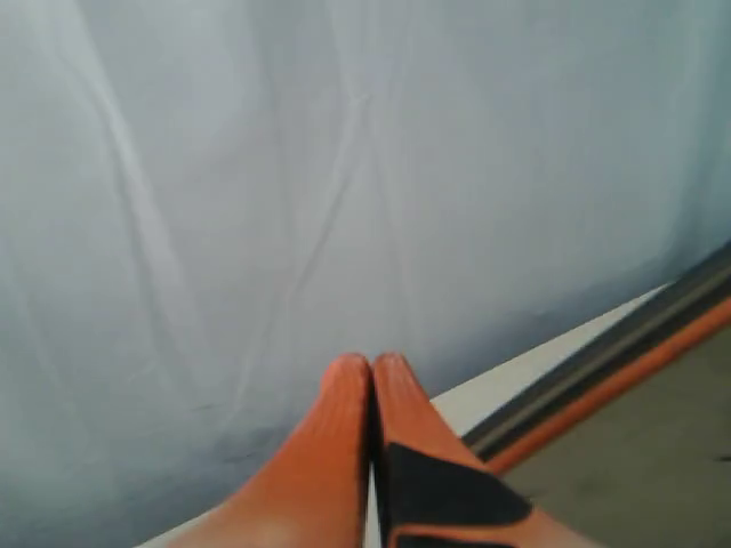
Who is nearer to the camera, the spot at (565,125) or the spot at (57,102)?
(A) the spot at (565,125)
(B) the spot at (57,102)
(B)
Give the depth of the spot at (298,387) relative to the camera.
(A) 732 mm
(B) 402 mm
(A)
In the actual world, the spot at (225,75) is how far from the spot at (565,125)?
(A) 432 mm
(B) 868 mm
(A)
